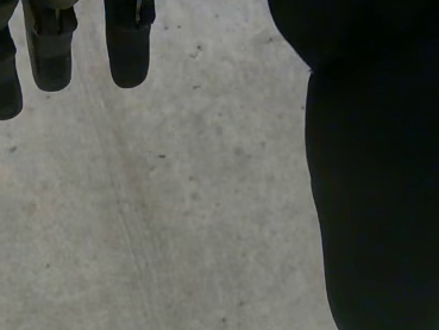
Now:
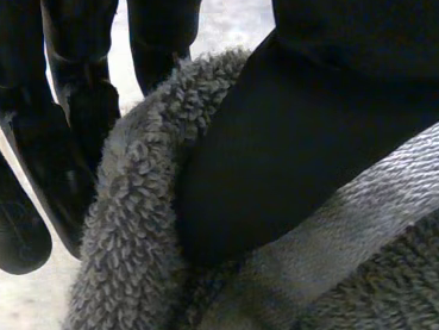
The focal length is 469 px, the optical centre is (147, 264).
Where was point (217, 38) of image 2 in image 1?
out of view
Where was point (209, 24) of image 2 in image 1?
out of view
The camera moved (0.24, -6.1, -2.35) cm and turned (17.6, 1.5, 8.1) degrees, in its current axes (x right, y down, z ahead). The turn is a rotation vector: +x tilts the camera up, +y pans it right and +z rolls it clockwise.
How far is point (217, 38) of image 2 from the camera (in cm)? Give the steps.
Same point in image 1: out of view, so can't triangulate
Estimated depth ≈ 101.7 cm
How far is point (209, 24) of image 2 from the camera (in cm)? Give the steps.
Same point in image 1: out of view, so can't triangulate
Estimated depth ≈ 102.4 cm
